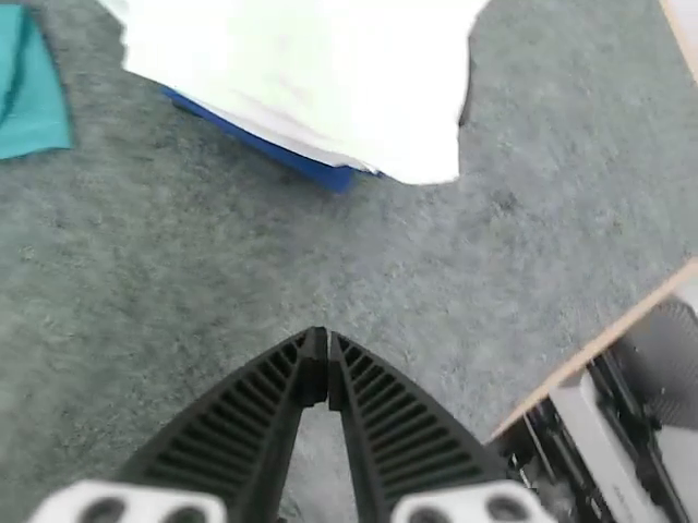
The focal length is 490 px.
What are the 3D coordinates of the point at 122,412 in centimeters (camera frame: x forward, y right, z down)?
(21.3, -10.2, 6.5)

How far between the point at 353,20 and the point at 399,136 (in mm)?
50

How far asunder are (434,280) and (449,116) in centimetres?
8.8

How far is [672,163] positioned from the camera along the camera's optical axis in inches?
12.74

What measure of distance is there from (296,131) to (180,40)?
0.05m

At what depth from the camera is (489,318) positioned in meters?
0.27

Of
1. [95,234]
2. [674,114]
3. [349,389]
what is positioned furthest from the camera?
[674,114]

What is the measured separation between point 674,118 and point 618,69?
52 mm

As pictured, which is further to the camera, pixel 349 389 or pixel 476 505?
pixel 349 389

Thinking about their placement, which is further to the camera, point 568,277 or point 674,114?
point 674,114

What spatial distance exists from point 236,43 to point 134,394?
0.502 ft

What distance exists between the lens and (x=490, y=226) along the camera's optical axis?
278mm

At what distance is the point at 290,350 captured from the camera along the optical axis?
0.407 ft

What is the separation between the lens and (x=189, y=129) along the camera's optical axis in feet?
0.77

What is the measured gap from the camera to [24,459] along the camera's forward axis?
0.658 ft

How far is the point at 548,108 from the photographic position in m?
0.30

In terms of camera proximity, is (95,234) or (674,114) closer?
(95,234)

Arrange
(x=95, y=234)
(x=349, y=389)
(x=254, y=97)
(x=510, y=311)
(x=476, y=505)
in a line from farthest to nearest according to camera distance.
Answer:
1. (x=510, y=311)
2. (x=95, y=234)
3. (x=254, y=97)
4. (x=349, y=389)
5. (x=476, y=505)

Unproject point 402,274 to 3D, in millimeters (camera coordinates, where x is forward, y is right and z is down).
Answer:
(260, 23, 6)

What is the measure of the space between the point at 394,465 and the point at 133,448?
0.17m

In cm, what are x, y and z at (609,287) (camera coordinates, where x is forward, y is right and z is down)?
(29.8, 15.1, 1.5)

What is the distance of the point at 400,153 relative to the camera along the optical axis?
209mm

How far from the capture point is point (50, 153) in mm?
215
